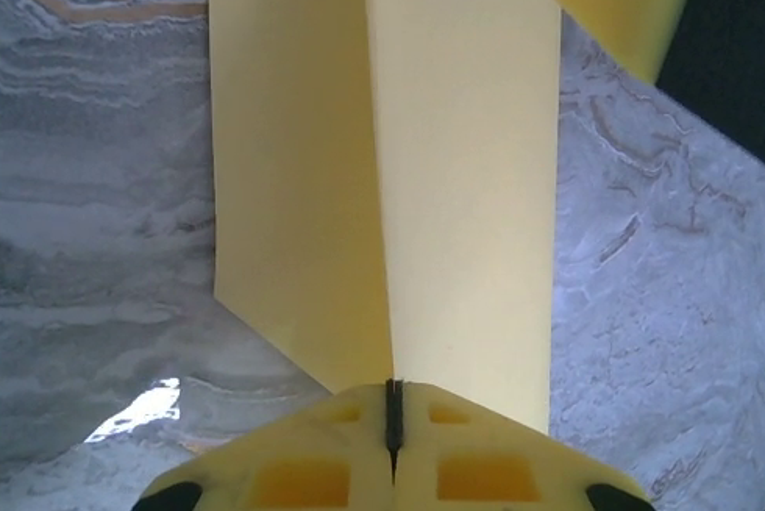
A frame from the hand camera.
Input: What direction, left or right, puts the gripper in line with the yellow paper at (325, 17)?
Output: Hmm, left.
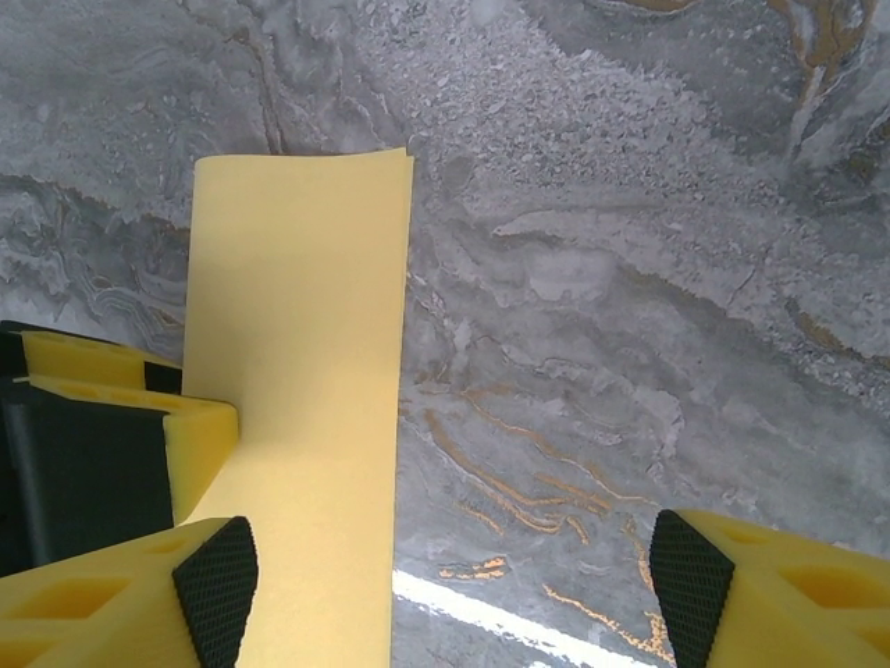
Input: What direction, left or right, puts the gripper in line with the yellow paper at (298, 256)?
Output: Hmm, left.
